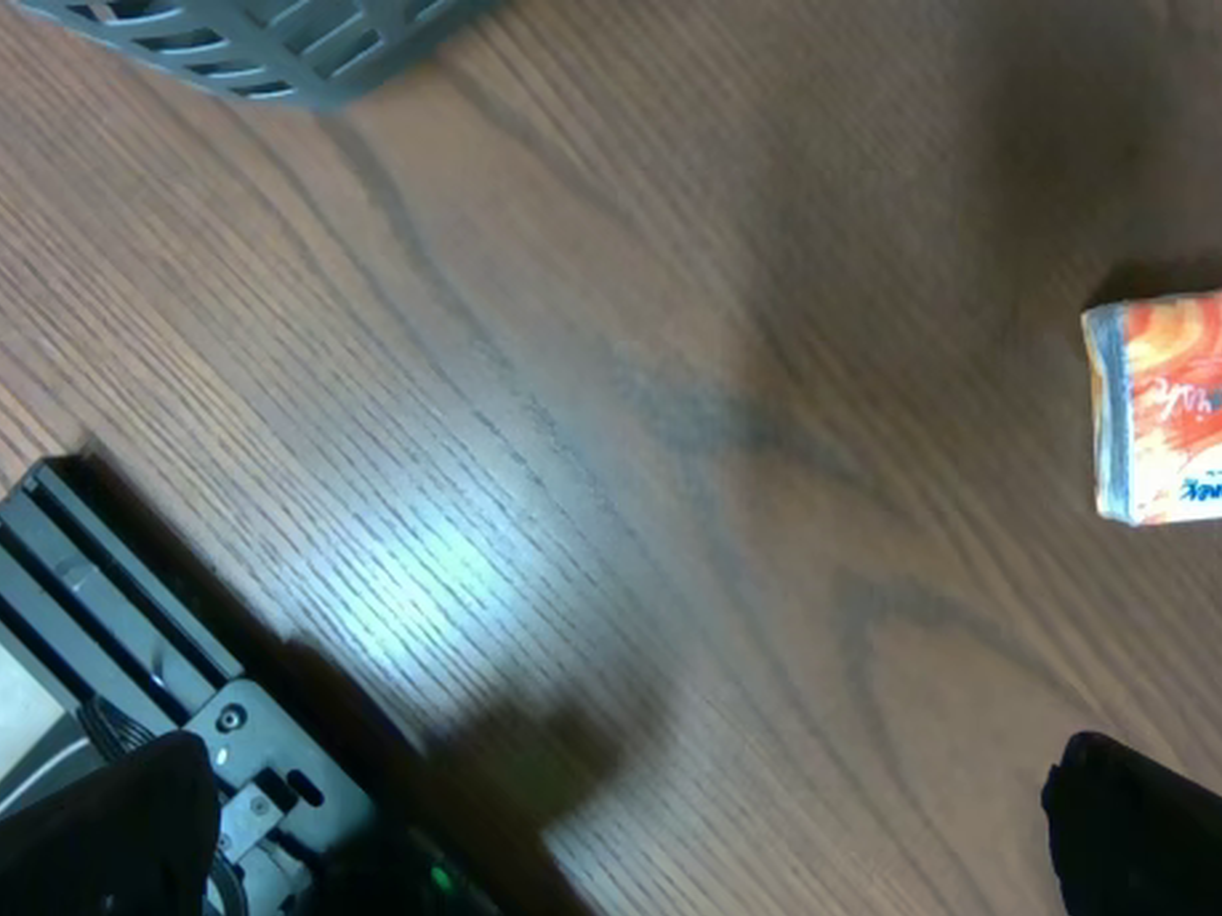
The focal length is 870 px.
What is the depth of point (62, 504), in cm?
30.6
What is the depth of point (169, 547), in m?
0.322
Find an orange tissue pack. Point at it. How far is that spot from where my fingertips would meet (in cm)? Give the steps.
Where the fingertips would meet: at (614, 788), depth ≈ 9.5 cm
Orange tissue pack: at (1183, 350), depth ≈ 27.1 cm
Forward = object depth − fingertip depth = 27.1 − 9.5 = 17.6 cm
Right of the fingertips ≈ 17.8 cm
Down from the fingertips ≈ -7.5 cm
Distance = √(forward² + right² + down²) = √(17.6² + 17.8² + (-7.5)²) = 26.1 cm
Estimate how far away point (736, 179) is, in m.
0.304
